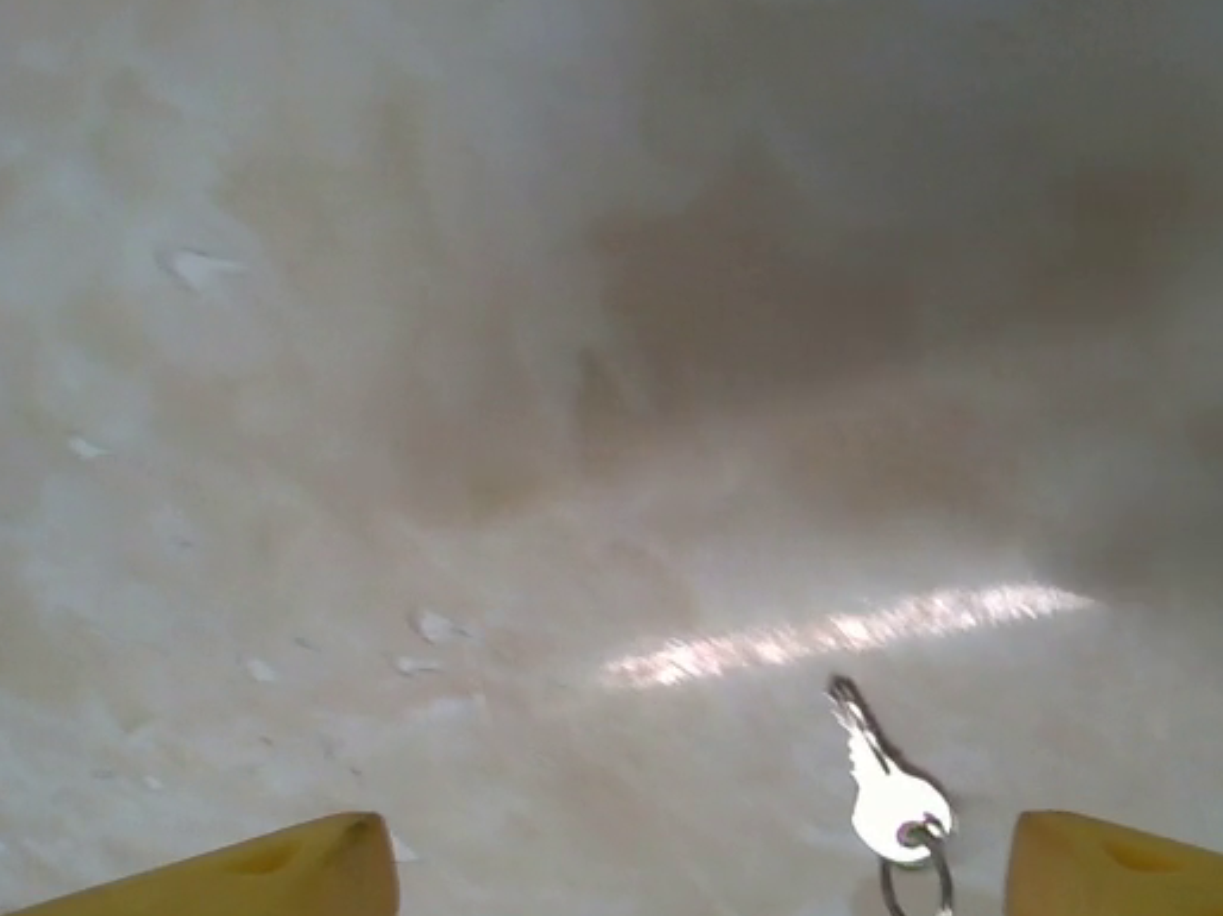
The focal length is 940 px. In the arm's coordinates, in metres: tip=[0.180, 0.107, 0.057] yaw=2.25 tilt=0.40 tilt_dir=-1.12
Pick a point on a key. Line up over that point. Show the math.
Key: pixel (891, 800)
Spot straight below the gripper: (826, 635)
Gap right in the picture ≈ 0.011 m
Gap up in the picture ≈ -0.026 m
Picture right, in the arm's axes = (cos(yaw), sin(yaw)) = (cos(2.25), sin(2.25)) = (-0.628, 0.778)
Picture up, in the arm's axes = (-sin(yaw), cos(yaw)) = (-0.778, -0.628)
Move = gap right · picture right + gap up · picture up = 0.011 · (-0.628, 0.778) + (-0.026) · (-0.778, -0.628) = (0.013, 0.025) m
Target = tip + move = (0.180, 0.107) + (0.013, 0.025) = (0.193, 0.132) m
Distance to move = √(0.013² + 0.025²) = 0.028 m
Lined up before moving (within 0.02 m)? 0.028 ≥ 0.02, so no
